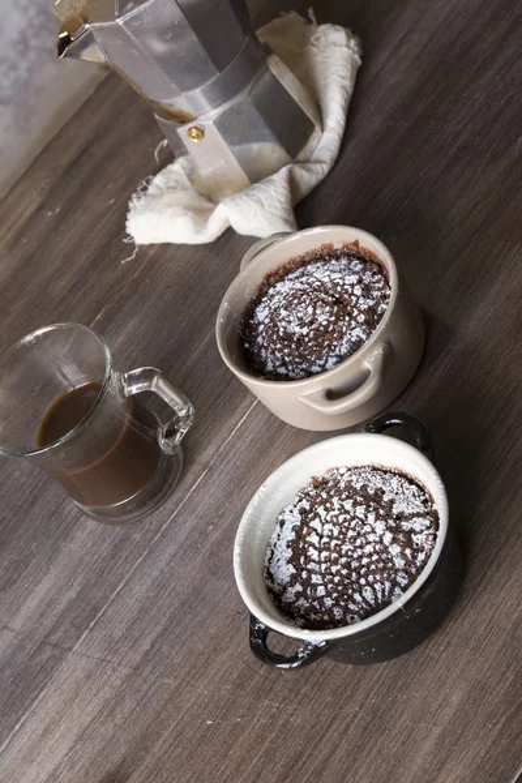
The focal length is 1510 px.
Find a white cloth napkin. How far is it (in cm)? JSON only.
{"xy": [278, 189], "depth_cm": 89.2}
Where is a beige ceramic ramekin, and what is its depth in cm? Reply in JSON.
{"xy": [347, 377], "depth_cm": 76.6}
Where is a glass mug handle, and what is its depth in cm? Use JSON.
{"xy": [168, 397], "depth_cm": 81.1}
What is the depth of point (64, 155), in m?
1.039
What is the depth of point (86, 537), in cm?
84.2
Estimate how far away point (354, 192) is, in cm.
90.3
